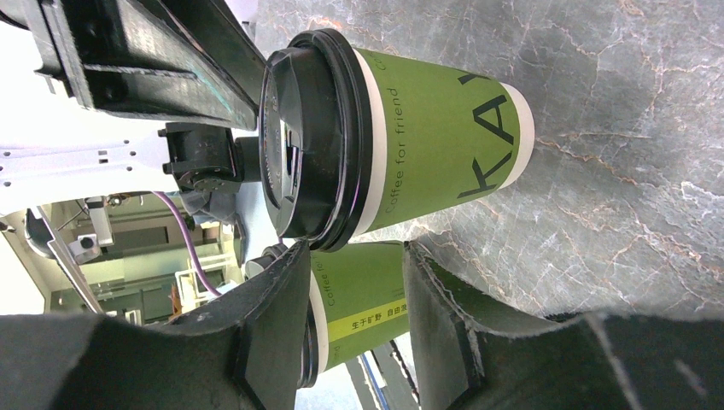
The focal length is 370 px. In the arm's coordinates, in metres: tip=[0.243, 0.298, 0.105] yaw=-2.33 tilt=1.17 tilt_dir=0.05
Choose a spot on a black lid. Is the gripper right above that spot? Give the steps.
Black lid: pixel (315, 132)
Spot straight below the gripper: (517, 219)
Error right in the image ≈ 0.013 m (as if seen from straight overhead; perspective puts the point's pixel left of the landing spot)
Error up in the image ≈ 0.046 m
Image right, in the arm's axes = (cos(yaw), sin(yaw)) = (cos(-2.33), sin(-2.33)) = (-0.688, -0.725)
Image up, in the arm's axes = (-sin(yaw), cos(yaw)) = (0.725, -0.688)
Move = error right × image right + error up × image up = 0.013 × (-0.688, -0.725) + 0.046 × (0.725, -0.688) = (0.024, -0.041) m
Goal = tip + move = (0.243, 0.298) + (0.024, -0.041) = (0.267, 0.257) m
Distance to move = √(0.024² + (-0.041)²) = 0.048 m
Lined up (within 0.02 m)? 0.048 ≥ 0.02, so no
